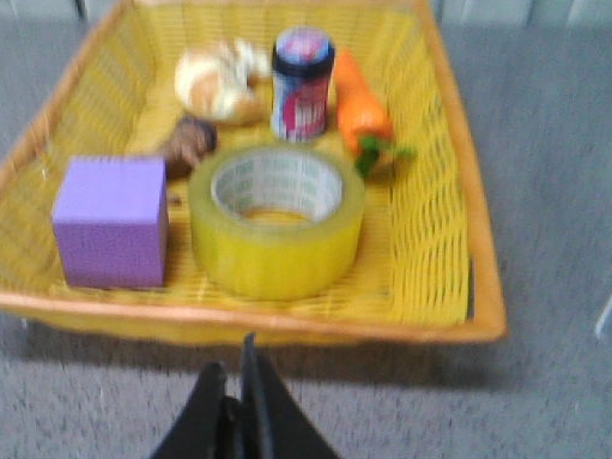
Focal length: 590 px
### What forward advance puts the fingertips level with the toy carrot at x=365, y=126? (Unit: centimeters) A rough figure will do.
Approximately 35 cm.

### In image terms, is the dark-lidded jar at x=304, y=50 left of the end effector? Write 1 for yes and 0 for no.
0

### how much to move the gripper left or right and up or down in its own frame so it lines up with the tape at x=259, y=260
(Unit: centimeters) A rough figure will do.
Right: 1 cm and down: 6 cm.

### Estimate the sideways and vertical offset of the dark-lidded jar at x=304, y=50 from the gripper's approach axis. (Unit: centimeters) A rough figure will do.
Right: 5 cm and up: 5 cm.

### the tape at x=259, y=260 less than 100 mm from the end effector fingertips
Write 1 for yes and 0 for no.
0

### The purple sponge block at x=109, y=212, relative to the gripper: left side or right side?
Left.

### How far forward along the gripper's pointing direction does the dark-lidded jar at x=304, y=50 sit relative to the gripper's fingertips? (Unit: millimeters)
Approximately 366 mm.

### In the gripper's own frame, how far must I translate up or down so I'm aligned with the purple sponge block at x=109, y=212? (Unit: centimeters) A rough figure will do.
Down: 3 cm.

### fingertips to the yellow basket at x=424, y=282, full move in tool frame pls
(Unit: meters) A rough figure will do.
Right: 0.11 m, down: 0.07 m and forward: 0.21 m.

